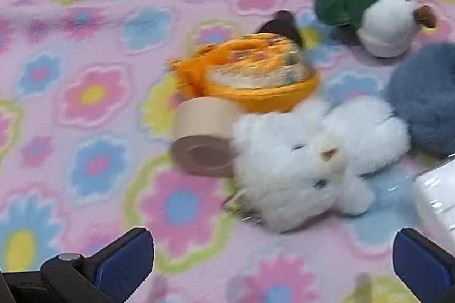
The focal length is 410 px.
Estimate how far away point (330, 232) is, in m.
0.215
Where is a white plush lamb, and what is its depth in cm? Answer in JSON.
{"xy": [300, 163], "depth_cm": 19.5}
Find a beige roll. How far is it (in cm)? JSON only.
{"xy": [203, 121], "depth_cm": 21.4}
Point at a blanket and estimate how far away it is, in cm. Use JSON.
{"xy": [5, 118], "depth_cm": 26.1}
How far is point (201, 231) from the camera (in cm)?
21.6
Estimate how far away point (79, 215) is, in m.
0.219
